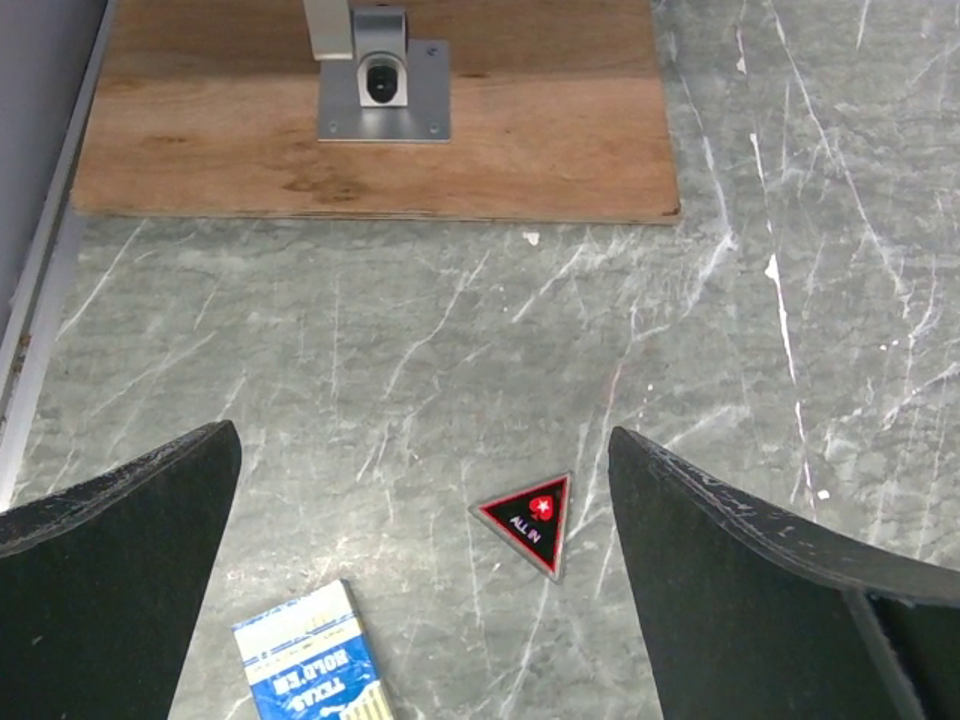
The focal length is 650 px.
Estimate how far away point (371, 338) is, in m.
0.442
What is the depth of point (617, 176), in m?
0.482
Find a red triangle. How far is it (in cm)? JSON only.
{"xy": [525, 516], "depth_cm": 39.6}
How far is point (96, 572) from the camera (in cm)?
9.0
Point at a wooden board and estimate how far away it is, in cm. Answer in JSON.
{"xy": [203, 149], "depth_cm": 47.5}
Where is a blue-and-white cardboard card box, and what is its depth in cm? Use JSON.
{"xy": [314, 678], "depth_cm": 34.9}
